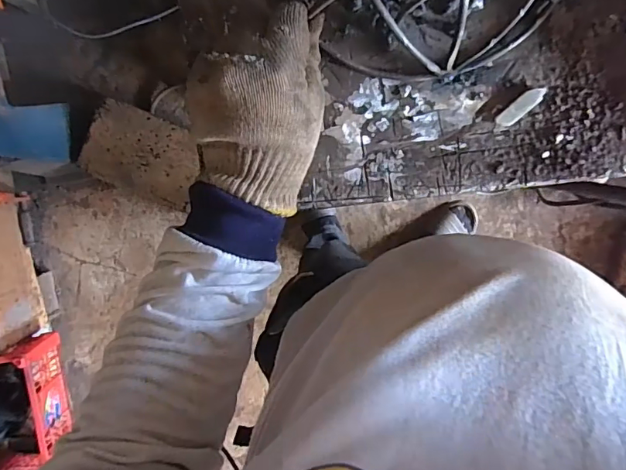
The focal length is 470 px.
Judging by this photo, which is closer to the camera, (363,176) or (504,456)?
(504,456)

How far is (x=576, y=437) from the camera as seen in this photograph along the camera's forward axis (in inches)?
9.22

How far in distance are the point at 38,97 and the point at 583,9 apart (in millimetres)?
1087

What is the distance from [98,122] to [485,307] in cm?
105.8

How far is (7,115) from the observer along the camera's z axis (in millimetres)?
927

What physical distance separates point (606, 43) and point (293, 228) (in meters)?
0.94

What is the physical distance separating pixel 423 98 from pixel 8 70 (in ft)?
3.20

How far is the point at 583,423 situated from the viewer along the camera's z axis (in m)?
0.24

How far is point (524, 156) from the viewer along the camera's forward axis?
36.1cm

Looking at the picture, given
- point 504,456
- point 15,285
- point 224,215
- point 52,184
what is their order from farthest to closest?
point 52,184 > point 15,285 > point 224,215 > point 504,456

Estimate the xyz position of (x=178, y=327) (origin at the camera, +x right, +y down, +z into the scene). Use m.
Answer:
(-0.084, 0.056, 0.291)

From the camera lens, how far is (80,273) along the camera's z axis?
1293 mm

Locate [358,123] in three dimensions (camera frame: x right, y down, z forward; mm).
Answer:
(33, -86, 355)

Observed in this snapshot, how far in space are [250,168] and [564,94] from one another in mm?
239

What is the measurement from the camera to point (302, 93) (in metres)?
0.28

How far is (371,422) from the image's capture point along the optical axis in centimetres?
23.1

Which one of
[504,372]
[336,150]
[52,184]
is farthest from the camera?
[52,184]

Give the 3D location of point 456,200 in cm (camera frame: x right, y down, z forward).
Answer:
(35.7, -9.6, 124.3)

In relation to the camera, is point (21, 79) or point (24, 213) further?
point (24, 213)

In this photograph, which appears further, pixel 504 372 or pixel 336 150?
pixel 336 150

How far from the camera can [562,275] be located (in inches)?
12.38

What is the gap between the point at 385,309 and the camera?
31.1cm

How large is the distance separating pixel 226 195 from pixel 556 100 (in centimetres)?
25.2
